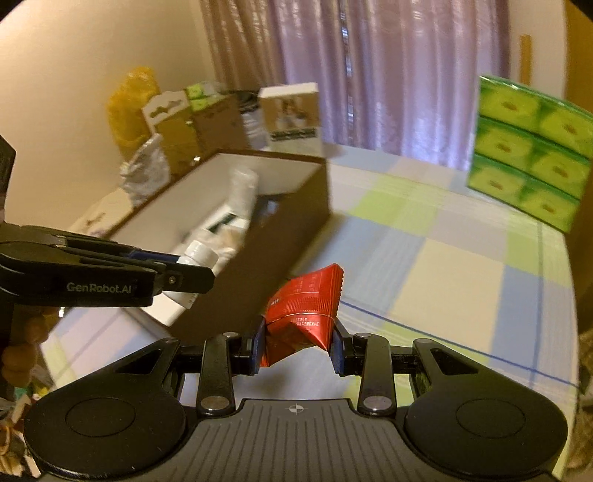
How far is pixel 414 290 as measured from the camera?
0.358 metres

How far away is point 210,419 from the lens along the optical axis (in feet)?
0.174

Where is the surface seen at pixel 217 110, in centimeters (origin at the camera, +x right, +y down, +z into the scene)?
(-38.0, -71.5, 120.4)

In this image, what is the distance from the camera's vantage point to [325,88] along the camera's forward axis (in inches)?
54.71

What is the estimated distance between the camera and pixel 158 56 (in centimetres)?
132.5

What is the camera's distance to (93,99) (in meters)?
1.120

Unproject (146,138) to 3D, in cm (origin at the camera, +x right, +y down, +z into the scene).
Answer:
(-84.5, -66.8, 132.7)

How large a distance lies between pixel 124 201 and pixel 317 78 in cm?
132.5

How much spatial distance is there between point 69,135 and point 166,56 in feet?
2.712

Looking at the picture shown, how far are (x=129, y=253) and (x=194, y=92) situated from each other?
150.8cm

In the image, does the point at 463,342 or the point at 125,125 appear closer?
the point at 463,342

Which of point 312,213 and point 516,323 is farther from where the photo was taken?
point 312,213

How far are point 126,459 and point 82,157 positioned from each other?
183.5 centimetres

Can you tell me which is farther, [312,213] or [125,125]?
[125,125]

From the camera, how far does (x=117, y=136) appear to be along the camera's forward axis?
1.312 m

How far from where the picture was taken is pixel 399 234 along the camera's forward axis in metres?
0.440

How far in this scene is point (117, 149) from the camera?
141.5cm
